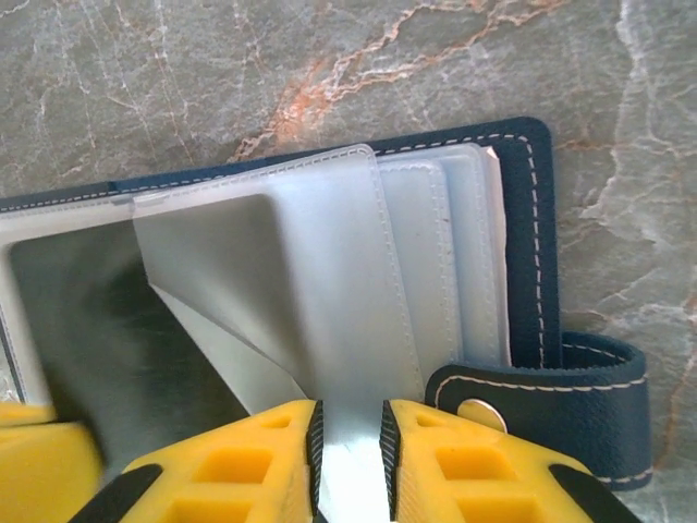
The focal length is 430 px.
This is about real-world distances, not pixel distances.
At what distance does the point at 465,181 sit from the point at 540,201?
0.044ft

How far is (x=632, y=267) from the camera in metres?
0.08

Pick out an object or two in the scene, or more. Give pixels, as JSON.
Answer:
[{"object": "clear sleeve", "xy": [317, 283]}]

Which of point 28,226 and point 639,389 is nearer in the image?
point 639,389

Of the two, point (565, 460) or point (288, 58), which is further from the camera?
point (288, 58)

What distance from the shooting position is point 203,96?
0.10 m

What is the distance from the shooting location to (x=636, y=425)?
68mm

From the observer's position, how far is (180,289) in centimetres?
10.5

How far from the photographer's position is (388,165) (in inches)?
3.21

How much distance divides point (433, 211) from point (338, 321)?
0.100ft

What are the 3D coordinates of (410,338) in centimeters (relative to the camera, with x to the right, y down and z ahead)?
(1.2, 1.6, 8.7)

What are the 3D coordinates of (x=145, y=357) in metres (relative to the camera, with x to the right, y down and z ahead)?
(-0.056, 0.027, 0.115)

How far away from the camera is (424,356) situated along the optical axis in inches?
3.40

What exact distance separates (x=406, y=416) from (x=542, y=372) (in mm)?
25

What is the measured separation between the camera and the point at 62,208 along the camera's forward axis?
0.377ft

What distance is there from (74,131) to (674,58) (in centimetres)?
13.8

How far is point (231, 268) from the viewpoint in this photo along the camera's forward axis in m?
0.10

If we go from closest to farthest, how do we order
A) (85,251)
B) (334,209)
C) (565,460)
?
(565,460)
(334,209)
(85,251)
